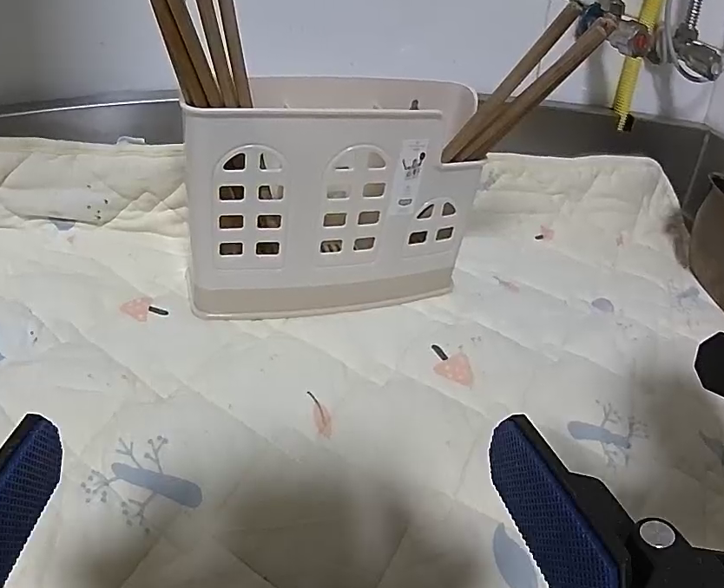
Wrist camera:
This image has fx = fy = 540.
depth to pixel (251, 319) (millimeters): 340
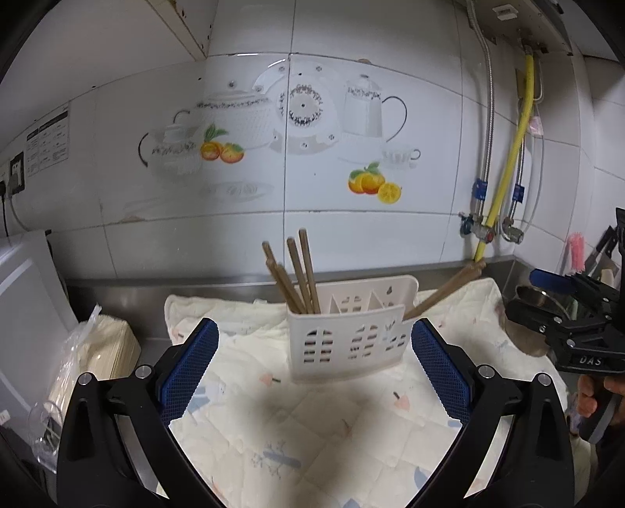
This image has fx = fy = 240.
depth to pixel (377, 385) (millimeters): 324
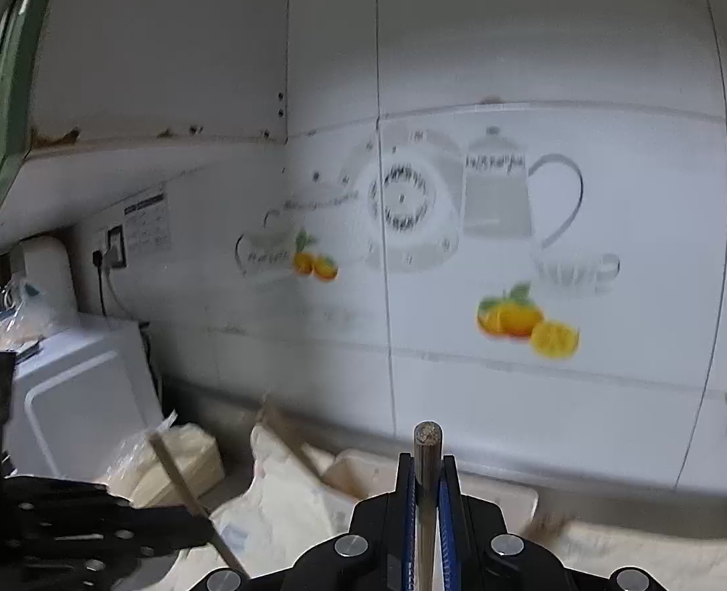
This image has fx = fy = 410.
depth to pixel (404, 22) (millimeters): 355
